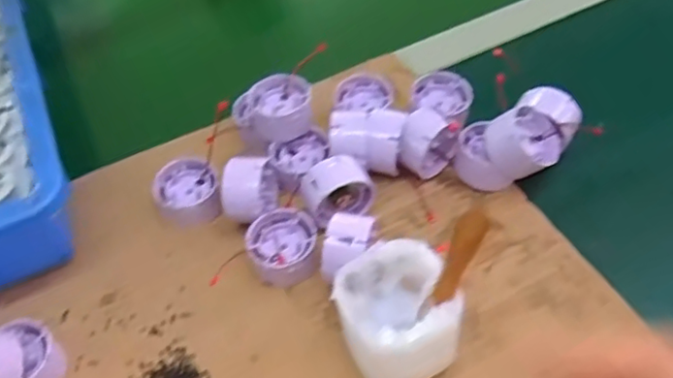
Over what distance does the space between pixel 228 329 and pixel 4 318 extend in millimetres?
154

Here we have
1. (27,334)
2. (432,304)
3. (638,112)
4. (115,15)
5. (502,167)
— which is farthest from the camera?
(115,15)

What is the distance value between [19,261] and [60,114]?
39.5cm

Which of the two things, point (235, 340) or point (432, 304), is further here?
point (235, 340)

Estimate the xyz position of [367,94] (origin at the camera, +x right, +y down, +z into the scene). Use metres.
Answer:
(0.024, -0.076, 0.499)

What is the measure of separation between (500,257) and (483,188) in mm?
57

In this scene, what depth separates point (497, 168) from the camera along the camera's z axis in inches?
17.28

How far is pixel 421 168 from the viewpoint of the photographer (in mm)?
447

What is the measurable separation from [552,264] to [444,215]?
0.264 feet

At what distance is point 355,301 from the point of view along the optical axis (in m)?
0.377

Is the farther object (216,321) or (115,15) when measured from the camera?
(115,15)

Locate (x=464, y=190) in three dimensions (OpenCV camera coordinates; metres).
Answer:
(0.094, 0.001, 0.457)

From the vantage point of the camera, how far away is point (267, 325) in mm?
402

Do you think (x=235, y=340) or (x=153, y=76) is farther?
(x=153, y=76)

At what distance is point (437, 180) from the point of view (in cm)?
46.0

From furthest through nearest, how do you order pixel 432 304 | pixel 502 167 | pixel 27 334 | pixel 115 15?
pixel 115 15 > pixel 502 167 > pixel 27 334 > pixel 432 304

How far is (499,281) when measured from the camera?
1.353 ft

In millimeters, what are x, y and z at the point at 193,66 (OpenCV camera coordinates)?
(-265, -227, 1154)

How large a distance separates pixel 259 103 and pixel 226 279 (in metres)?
0.134

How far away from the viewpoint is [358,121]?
1.466 ft

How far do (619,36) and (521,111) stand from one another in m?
0.297

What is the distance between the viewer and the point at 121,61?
111.2cm

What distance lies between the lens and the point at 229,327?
40.4 cm
